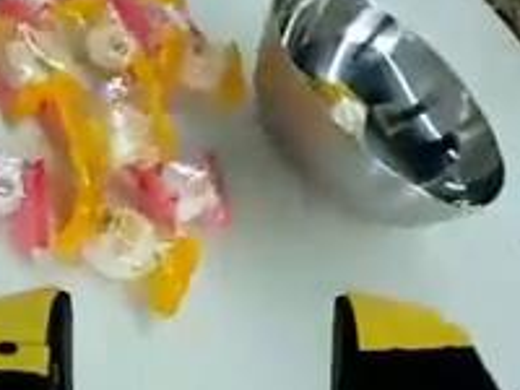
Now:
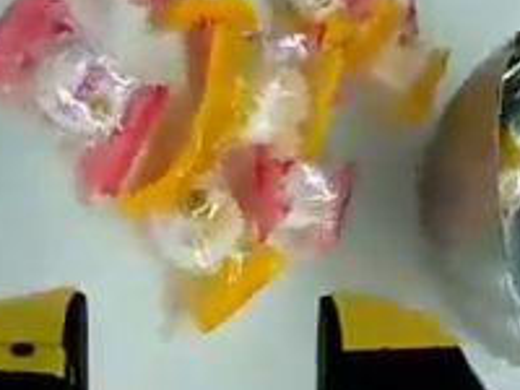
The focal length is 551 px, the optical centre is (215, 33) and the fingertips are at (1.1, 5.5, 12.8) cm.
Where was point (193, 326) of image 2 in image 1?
[157, 315]
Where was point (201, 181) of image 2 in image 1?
[102, 208]
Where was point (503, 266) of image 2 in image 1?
[370, 159]
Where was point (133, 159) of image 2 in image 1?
[46, 216]
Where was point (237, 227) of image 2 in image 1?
[148, 226]
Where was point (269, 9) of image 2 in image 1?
[84, 74]
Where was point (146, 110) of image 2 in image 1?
[36, 180]
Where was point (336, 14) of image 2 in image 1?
[136, 55]
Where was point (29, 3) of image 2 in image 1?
out of view
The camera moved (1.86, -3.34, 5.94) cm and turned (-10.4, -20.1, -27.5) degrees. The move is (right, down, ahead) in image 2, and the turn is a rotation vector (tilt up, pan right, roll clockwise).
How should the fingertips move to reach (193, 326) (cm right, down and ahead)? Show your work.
Same point in image 1: (157, 315)
Lens distortion: significant, but it mostly cancels in the depth
Corrected for the turn = (157, 315) rotated by (10.4, 20.1, 27.5) degrees = (250, 189)
Disparity in y = 189 - 326 = -137 px
Pixels from centre = 189 - 33 = 156 px
Depth = (focal length · move down - pixels from centre · move ahead) / disparity = (551 · (-3.34) - 156 · 5.94) / (-137) = (-1840.34 - 926.64) / (-137) = -2766.98 / (-137) = 20.2 cm
Right of the camera ≈ -0.9 cm
Down from the camera ≈ 12.0 cm
From the fingertips = (right, down, depth) - fingertips = (-0.9, 12.0, 20.2) - (1.1, 5.5, 12.8) = (-2.0, 6.5, 7.4) cm
Would closing now pinch that exact spot? no
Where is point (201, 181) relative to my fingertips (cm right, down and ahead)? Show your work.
Same point in image 1: (102, 208)
Lens distortion: significant, but it mostly cancels in the depth
Corrected for the turn = (102, 208) rotated by (10.4, 20.1, 27.5) degrees = (250, 80)
Disparity in y = 80 - 181 = -101 px
Pixels from centre = 80 - 33 = 47 px
Depth = (focal length · move down - pixels from centre · move ahead) / disparity = (551 · (-3.34) - 47 · 5.94) / (-101) = (-1840.34 - 279.18) / (-101) = -2119.52 / (-101) = 21.0 cm
Right of the camera ≈ -0.6 cm
Down from the camera ≈ 5.8 cm
From the fingertips = (right, down, depth) - fingertips = (-0.6, 5.8, 21.0) - (1.1, 5.5, 12.8) = (-1.7, 0.3, 8.2) cm
Would closing now pinch that exact spot? no
